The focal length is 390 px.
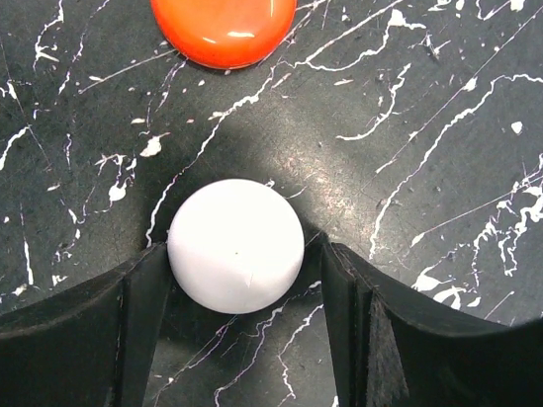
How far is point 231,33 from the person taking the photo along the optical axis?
12.5cm

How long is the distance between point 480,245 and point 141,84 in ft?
0.497

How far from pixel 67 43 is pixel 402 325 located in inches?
5.71

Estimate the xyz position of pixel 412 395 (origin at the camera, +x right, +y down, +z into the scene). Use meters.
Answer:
(0.024, 0.032, 0.065)

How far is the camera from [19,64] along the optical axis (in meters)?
0.140

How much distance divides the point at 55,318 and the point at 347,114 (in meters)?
0.121

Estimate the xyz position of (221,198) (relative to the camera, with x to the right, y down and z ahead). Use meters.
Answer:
(-0.017, -0.002, 0.135)

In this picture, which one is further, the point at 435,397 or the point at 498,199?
the point at 498,199

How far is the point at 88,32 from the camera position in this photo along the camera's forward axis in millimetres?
140

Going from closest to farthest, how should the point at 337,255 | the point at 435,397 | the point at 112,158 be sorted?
1. the point at 435,397
2. the point at 337,255
3. the point at 112,158

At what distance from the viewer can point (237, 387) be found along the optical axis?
0.163 m

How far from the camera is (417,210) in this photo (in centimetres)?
16.0

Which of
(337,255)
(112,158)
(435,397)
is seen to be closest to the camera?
(435,397)

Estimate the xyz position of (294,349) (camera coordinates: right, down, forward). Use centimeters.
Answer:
(1.0, 6.1, 16.3)

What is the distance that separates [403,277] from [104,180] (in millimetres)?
126

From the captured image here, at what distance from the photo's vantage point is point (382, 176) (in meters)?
0.157

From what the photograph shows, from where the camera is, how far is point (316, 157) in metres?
0.154

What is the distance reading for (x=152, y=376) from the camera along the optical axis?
0.521 ft

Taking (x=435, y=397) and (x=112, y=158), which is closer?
(x=435, y=397)

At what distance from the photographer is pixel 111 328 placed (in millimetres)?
86

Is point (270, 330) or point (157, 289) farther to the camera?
point (270, 330)

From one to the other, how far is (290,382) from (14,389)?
12.9 centimetres

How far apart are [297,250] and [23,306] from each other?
110mm
